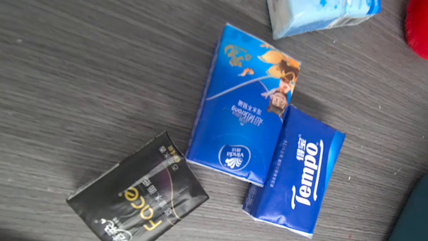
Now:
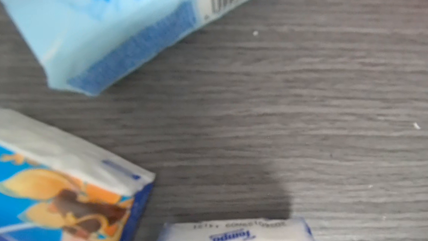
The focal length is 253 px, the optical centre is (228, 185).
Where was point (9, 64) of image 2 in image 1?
[237, 9]
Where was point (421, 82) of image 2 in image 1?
[384, 88]
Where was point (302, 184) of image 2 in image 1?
[335, 118]
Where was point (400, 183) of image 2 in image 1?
[370, 132]
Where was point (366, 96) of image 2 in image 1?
[365, 86]
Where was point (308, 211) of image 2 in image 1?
hidden
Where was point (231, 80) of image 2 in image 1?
[321, 57]
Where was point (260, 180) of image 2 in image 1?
[320, 109]
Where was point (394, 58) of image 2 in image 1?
[377, 74]
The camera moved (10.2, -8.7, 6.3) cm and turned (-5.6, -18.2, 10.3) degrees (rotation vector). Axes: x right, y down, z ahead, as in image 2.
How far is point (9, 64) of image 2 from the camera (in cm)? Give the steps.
Same point in image 1: (237, 9)
Lens distortion: small, but non-square pixels can throw off triangulation
Depth ≈ 7.9 cm
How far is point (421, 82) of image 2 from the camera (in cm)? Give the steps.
Same point in image 1: (384, 88)
Lens distortion: small, but non-square pixels can throw off triangulation
Depth ≈ 9.1 cm
